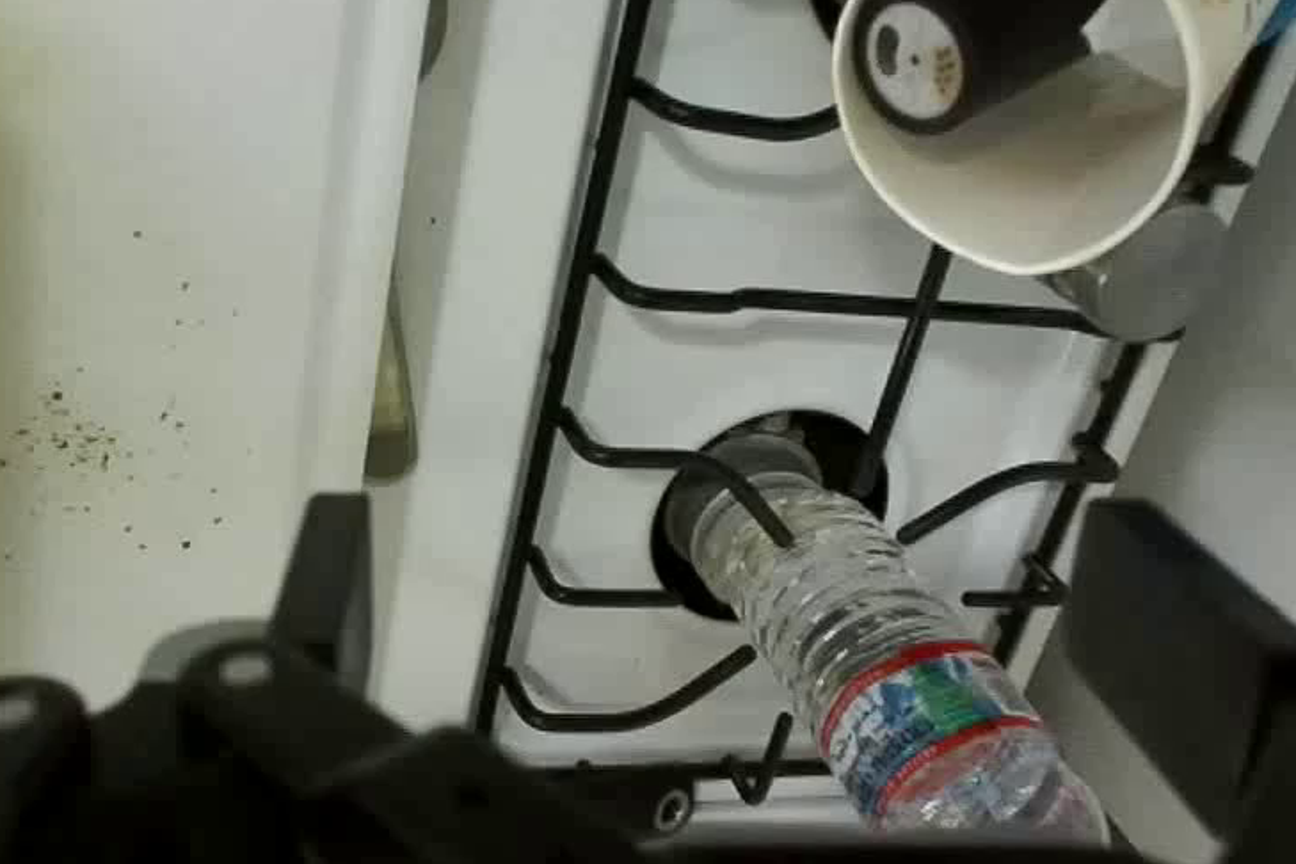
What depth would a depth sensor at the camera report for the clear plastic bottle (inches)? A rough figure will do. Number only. 15
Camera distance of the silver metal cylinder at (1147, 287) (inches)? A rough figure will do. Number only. 15
